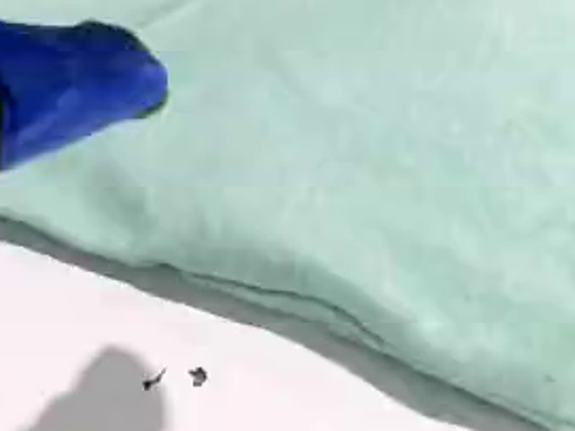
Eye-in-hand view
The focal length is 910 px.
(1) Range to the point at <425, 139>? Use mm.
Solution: Around 182 millimeters.
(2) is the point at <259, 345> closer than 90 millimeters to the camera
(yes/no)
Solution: no
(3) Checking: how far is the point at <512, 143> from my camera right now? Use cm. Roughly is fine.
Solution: Looks like 18 centimeters.
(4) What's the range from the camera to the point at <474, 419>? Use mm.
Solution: It's 144 millimeters away.
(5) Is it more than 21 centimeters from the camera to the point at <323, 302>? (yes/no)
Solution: no
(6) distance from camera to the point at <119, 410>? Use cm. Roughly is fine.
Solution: About 14 centimeters from the camera.
